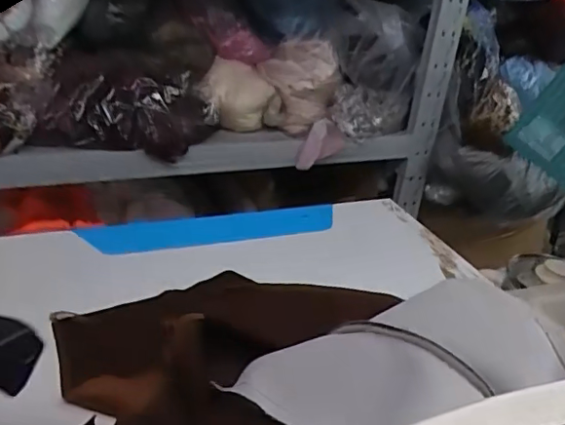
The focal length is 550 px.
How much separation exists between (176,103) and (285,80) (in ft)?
1.007

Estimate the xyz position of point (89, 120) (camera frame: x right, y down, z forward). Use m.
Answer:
(-0.380, -0.181, 1.090)

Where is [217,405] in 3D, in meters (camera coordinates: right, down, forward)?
(-0.043, 0.127, 0.365)

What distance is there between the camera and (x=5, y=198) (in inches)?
51.53

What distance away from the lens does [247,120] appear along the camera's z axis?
1.294 meters

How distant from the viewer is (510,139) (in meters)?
0.678

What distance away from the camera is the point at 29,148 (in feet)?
3.545

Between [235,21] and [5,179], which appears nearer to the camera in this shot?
[5,179]

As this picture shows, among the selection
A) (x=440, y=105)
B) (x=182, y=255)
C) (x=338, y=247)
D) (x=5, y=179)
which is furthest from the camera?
(x=440, y=105)

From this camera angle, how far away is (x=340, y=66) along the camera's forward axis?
1.377 m

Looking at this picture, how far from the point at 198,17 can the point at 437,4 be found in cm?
55.4

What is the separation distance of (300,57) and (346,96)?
145 mm

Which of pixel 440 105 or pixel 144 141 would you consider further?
pixel 440 105

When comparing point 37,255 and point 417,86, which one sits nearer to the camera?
point 37,255

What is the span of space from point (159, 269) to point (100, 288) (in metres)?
0.067

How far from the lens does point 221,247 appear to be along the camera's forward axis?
1.980ft

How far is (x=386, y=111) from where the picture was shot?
1.316 metres

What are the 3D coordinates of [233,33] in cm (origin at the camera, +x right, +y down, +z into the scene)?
(-12.5, -45.4, 140.7)

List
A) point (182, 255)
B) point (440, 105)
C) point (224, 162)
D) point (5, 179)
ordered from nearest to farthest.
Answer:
point (182, 255) < point (5, 179) < point (224, 162) < point (440, 105)

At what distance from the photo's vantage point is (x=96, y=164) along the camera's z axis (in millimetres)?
1126

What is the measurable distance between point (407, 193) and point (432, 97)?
26.1 cm

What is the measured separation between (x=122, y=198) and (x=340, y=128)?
59.8 centimetres

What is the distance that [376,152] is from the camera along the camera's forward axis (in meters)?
1.372
